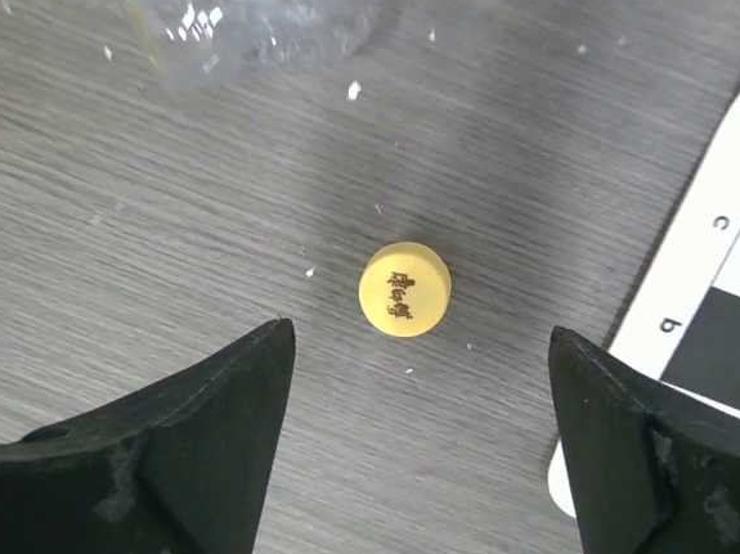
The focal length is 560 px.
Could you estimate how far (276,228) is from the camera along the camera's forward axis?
19.4 centimetres

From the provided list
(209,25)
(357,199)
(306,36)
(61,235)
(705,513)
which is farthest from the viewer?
(61,235)

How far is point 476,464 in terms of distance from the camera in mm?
207

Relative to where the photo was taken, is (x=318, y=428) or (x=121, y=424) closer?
(x=121, y=424)

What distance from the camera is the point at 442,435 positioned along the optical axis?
0.206 meters

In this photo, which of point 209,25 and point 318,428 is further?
point 318,428

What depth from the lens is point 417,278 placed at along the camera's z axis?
17.8cm

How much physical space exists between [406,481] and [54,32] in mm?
197

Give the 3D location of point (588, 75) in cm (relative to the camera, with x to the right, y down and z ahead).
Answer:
(6.6, -6.1, 16.1)

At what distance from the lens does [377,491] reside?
0.218 meters

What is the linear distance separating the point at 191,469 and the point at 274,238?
0.365ft

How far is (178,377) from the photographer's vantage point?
108 millimetres

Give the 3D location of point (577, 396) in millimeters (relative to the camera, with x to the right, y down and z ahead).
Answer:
(45, 26, 117)

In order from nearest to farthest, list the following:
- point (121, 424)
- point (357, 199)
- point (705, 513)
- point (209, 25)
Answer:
point (705, 513) < point (121, 424) < point (209, 25) < point (357, 199)

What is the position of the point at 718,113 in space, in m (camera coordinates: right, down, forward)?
(0.105, -0.049, 0.157)

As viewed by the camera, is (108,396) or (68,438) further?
(108,396)

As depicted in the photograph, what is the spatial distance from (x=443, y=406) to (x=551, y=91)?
0.375ft

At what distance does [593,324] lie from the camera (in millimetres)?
183

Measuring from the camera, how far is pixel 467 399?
19.9cm

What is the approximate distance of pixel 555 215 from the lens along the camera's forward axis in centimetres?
17.5

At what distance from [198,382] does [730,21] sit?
6.70 inches

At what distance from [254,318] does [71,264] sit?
70 mm
